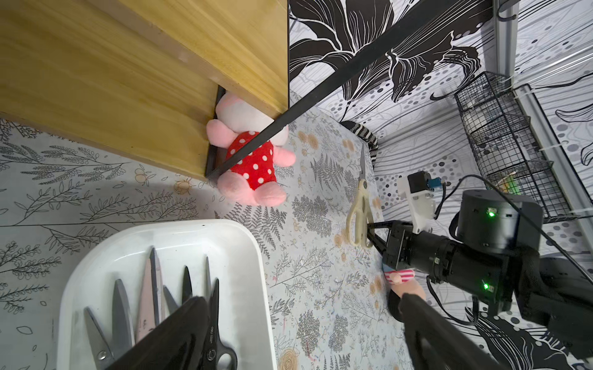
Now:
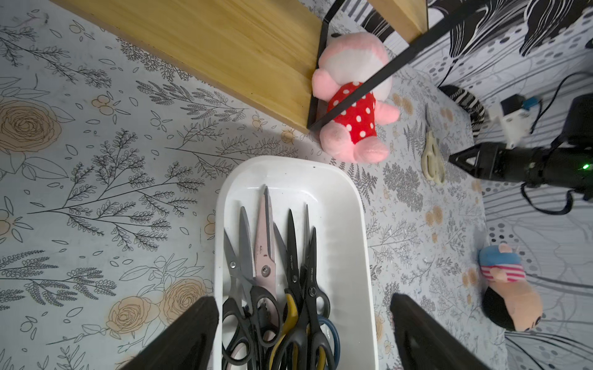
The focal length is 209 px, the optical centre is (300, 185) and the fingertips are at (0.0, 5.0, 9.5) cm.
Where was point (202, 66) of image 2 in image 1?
[57, 121]
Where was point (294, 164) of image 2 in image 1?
[181, 226]
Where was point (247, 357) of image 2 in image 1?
out of view
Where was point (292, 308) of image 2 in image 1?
out of view
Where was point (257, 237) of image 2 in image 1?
[140, 310]
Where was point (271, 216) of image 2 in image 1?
[160, 281]
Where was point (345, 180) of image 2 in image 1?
[241, 231]
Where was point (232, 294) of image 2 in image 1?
out of view
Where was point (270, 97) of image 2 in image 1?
[158, 148]
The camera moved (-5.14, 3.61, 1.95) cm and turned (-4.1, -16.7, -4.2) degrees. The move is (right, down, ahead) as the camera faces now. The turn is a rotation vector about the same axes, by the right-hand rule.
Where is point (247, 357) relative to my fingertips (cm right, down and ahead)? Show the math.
In image 1: out of view, so can't triangulate
Depth by eye ≈ 19.1 cm
Right of the camera ≈ -4.9 cm
Down from the camera ≈ 14.7 cm
From the fingertips = (right, down, depth) − fingertips = (-4.9, 14.7, 19.1) − (0.0, 5.0, 9.5) = (-4.9, 9.7, 9.6) cm
Is that point where the fingertips would close? no
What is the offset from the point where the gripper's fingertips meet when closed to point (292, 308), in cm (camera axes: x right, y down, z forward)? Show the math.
In image 1: out of view, so can't triangulate
Depth by eye ≈ 22.7 cm
Right of the camera ≈ -0.9 cm
Down from the camera ≈ 12.5 cm
From the fingertips = (right, down, depth) − fingertips = (-0.9, 12.5, 22.7) − (0.0, 5.0, 9.5) = (-0.9, 7.5, 13.2) cm
Is that point where the fingertips would close? no
